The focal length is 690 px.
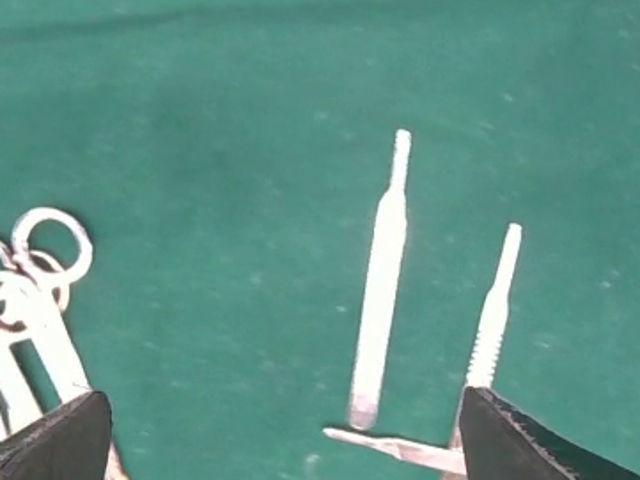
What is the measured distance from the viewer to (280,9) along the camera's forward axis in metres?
0.247

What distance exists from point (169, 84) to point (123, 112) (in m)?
0.020

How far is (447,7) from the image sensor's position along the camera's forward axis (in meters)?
0.250

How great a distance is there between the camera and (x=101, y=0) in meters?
0.243

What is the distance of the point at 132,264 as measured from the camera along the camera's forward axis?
0.267 meters

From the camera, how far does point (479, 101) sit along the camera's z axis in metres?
0.259

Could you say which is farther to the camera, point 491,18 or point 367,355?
point 367,355

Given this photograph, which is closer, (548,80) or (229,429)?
(548,80)

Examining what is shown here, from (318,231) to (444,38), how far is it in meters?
0.084

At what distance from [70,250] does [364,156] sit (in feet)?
0.386

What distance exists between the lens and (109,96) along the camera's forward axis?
251mm

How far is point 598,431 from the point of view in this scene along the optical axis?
0.968ft

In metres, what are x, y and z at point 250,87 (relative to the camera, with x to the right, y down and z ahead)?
(-0.025, -0.055, 0.253)

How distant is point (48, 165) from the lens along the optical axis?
0.256 m

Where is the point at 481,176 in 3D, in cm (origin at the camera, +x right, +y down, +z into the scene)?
(6.2, -2.4, 26.6)

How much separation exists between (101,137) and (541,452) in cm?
20.3

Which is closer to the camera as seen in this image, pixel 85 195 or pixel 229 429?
pixel 85 195

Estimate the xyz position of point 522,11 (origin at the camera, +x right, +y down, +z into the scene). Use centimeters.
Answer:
(7.2, -8.2, 25.1)

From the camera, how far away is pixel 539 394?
0.290 meters

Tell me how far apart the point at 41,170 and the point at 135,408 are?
0.334ft

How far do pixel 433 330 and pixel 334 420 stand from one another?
0.187ft
